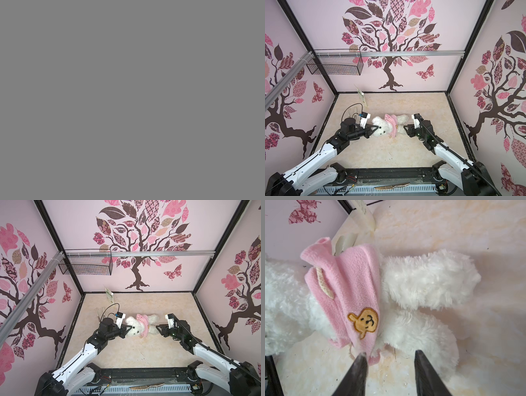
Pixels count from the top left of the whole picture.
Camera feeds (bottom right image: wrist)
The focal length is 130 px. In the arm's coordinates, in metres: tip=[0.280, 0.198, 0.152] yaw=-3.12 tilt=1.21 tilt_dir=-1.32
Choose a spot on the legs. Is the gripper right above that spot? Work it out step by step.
Legs: pixel (426, 279)
Where the gripper would land: (436, 376)
Error right in the picture ≈ 0.035 m (as if seen from straight overhead; perspective puts the point's pixel left of the landing spot)
Error up in the picture ≈ 0.069 m
Picture right, in the arm's axes = (cos(yaw), sin(yaw)) = (cos(-3.12), sin(-3.12)) = (-1.000, -0.022)
Picture up, in the arm's axes = (-sin(yaw), cos(yaw)) = (0.022, -1.000)
Move = error right * picture right + error up * picture up = 0.035 * (-1.000, -0.022) + 0.069 * (0.022, -1.000) = (-0.033, -0.070) m
Target = tip + move = (0.280, 0.198) + (-0.033, -0.070) = (0.247, 0.128) m
Length of the move = sqrt((-0.033)^2 + (-0.070)^2) = 0.077 m
Lined up (within 0.02 m)? 0.077 >= 0.02, so no
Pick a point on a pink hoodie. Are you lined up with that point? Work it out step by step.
Pink hoodie: pixel (353, 284)
Where the gripper would land: (436, 376)
Error right in the picture ≈ -0.037 m
Error up in the picture ≈ 0.068 m
Picture right, in the arm's axes = (cos(yaw), sin(yaw)) = (cos(-3.12), sin(-3.12)) = (-1.000, -0.022)
Picture up, in the arm's axes = (-sin(yaw), cos(yaw)) = (0.022, -1.000)
Move = error right * picture right + error up * picture up = -0.037 * (-1.000, -0.022) + 0.068 * (0.022, -1.000) = (0.038, -0.067) m
Target = tip + move = (0.280, 0.198) + (0.038, -0.067) = (0.318, 0.131) m
Length of the move = sqrt(0.038^2 + (-0.067)^2) = 0.077 m
Lined up (within 0.02 m)? 0.077 >= 0.02, so no
